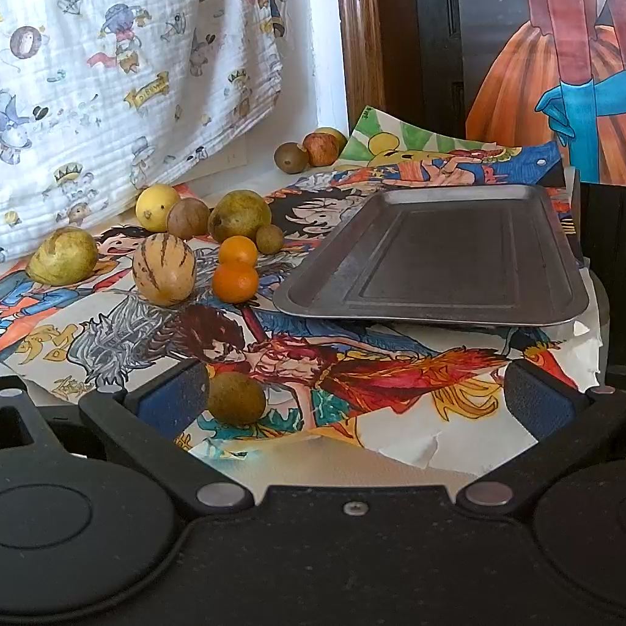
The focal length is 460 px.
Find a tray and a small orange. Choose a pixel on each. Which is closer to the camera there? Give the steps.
Tray: pixel (427, 254), depth ≈ 37.6 cm
Small orange: pixel (233, 282), depth ≈ 30.6 cm
Depths: 30.6 < 37.6
Closer: small orange
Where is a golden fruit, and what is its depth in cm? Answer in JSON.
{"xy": [162, 260], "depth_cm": 29.5}
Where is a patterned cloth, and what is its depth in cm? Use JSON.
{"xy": [74, 6], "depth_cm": 35.6}
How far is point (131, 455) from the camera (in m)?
0.061
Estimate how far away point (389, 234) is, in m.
0.424
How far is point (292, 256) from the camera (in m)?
0.393
